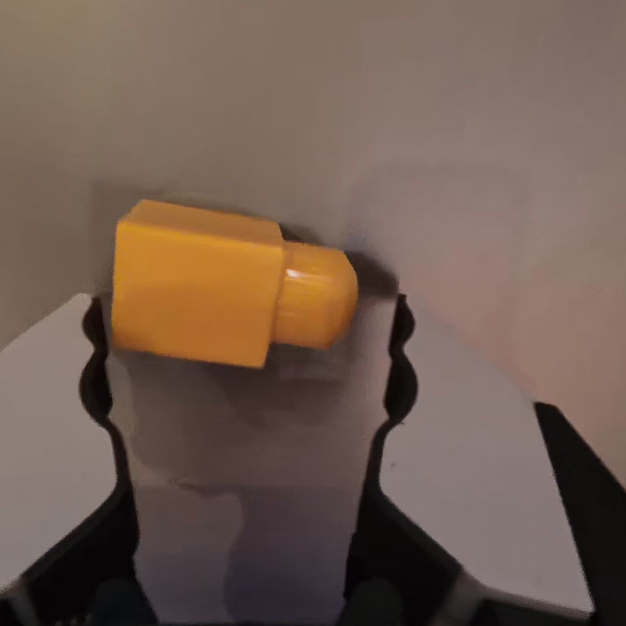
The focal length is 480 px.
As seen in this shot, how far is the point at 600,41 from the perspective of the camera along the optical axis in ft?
0.434

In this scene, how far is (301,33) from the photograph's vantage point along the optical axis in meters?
0.122

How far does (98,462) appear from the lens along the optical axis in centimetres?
7.1

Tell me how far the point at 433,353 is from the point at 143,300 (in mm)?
65

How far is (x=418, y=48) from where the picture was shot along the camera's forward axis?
0.416 ft

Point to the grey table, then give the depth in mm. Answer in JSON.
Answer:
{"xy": [239, 2], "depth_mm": 117}

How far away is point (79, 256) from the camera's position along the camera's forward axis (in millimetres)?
134

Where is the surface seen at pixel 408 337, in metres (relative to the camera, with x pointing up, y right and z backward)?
(-0.006, 0.020, -0.110)

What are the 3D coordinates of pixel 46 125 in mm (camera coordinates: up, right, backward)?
(49, -71, -120)

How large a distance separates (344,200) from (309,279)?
0.111ft

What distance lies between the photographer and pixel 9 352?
0.092 meters

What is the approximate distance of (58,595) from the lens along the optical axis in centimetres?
5.9

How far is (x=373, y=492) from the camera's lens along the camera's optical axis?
73 mm
